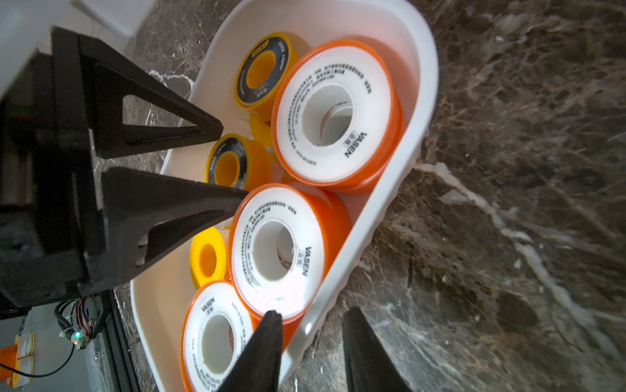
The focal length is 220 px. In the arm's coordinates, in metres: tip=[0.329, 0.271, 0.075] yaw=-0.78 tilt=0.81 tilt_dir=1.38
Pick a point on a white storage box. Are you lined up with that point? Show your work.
White storage box: at (385, 23)
Going straight down, the gripper lands at: (315, 318)
Gap right in the image ≈ 0.037 m
Gap up in the image ≈ 0.119 m
Image right, in the arm's axes = (cos(yaw), sin(yaw)) = (cos(-0.78), sin(-0.78)) = (0.711, -0.703)
Image up, in the arm's axes = (-sin(yaw), cos(yaw)) = (0.703, 0.711)
Move = gap right × image right + gap up × image up = 0.037 × (0.711, -0.703) + 0.119 × (0.703, 0.711) = (0.110, 0.059) m
Goal = tip + move = (0.329, 0.271) + (0.110, 0.059) = (0.439, 0.330) m
Distance to move = √(0.110² + 0.059²) = 0.125 m
Lined up (within 0.02 m)? 0.125 ≥ 0.02, so no
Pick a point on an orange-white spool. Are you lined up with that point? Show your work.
Orange-white spool: at (296, 211)
Going straight down, the gripper lands at: (315, 318)
Gap right in the image ≈ -0.016 m
Gap up in the image ≈ 0.046 m
Image right, in the arm's axes = (cos(yaw), sin(yaw)) = (cos(-0.78), sin(-0.78)) = (0.711, -0.703)
Image up, in the arm's axes = (-sin(yaw), cos(yaw)) = (0.703, 0.711)
Move = gap right × image right + gap up × image up = -0.016 × (0.711, -0.703) + 0.046 × (0.703, 0.711) = (0.021, 0.044) m
Goal = tip + move = (0.329, 0.271) + (0.021, 0.044) = (0.350, 0.315) m
Distance to move = √(0.021² + 0.044²) = 0.049 m
Lined up (within 0.02 m)? 0.049 ≥ 0.02, so no
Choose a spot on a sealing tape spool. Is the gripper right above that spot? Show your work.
Sealing tape spool: at (337, 109)
Going straight down, the gripper lands at: (315, 318)
Gap right in the image ≈ 0.006 m
Gap up in the image ≈ 0.099 m
Image right, in the arm's axes = (cos(yaw), sin(yaw)) = (cos(-0.78), sin(-0.78)) = (0.711, -0.703)
Image up, in the arm's axes = (-sin(yaw), cos(yaw)) = (0.703, 0.711)
Move = gap right × image right + gap up × image up = 0.006 × (0.711, -0.703) + 0.099 × (0.703, 0.711) = (0.074, 0.066) m
Goal = tip + move = (0.329, 0.271) + (0.074, 0.066) = (0.403, 0.337) m
Distance to move = √(0.074² + 0.066²) = 0.099 m
Lined up (within 0.02 m)? 0.099 ≥ 0.02, so no
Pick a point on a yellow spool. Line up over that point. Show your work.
Yellow spool: at (272, 56)
Going straight down, the gripper lands at: (315, 318)
Gap right in the image ≈ -0.040 m
Gap up in the image ≈ 0.147 m
Image right, in the arm's axes = (cos(yaw), sin(yaw)) = (cos(-0.78), sin(-0.78)) = (0.711, -0.703)
Image up, in the arm's axes = (-sin(yaw), cos(yaw)) = (0.703, 0.711)
Move = gap right × image right + gap up × image up = -0.040 × (0.711, -0.703) + 0.147 × (0.703, 0.711) = (0.075, 0.133) m
Goal = tip + move = (0.329, 0.271) + (0.075, 0.133) = (0.404, 0.404) m
Distance to move = √(0.075² + 0.133²) = 0.153 m
Lined up already (within 0.02 m)? 0.153 ≥ 0.02, so no
